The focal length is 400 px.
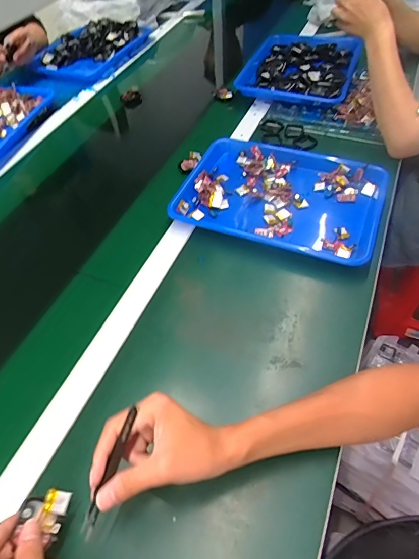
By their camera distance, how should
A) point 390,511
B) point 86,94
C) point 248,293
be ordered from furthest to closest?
point 86,94 → point 390,511 → point 248,293

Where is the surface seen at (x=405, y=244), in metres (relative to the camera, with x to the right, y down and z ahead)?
(0.466, -0.082, 0.956)

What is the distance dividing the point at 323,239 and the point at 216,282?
0.606 feet

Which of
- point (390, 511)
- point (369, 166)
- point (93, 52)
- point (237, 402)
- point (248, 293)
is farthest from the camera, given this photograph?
point (93, 52)

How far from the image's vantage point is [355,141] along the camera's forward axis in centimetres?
81.5

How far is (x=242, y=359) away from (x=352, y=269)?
21.8cm

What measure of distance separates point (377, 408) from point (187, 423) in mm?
197

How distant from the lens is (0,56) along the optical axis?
3.146 feet

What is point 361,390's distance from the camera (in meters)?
0.42

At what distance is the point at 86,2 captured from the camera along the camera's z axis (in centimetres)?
120.6

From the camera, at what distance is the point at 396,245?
0.97 meters

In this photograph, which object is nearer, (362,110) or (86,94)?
(362,110)

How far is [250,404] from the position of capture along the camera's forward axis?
492 millimetres

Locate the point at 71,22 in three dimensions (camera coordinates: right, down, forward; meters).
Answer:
(-0.424, -0.788, 1.235)

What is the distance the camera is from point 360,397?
41.7 centimetres

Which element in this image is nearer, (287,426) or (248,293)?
(287,426)

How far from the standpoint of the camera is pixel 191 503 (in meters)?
0.42

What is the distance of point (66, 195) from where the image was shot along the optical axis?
175.9 cm

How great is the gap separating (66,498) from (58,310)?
0.940ft

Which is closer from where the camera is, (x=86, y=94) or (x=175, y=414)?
(x=175, y=414)

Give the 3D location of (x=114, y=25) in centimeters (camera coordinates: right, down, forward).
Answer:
(-28.3, -75.4, 119.5)

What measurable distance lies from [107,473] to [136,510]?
0.252ft

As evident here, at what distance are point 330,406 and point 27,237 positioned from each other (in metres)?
1.49
